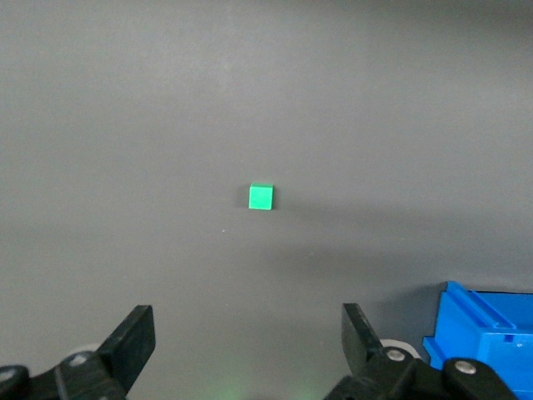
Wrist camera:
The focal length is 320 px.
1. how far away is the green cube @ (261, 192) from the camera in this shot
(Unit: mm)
The green cube @ (261, 192) is at a depth of 512 mm.
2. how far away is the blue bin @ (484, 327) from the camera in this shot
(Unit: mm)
The blue bin @ (484, 327) is at a depth of 455 mm.
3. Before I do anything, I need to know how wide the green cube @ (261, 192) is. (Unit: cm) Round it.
The green cube @ (261, 192) has a width of 4 cm.
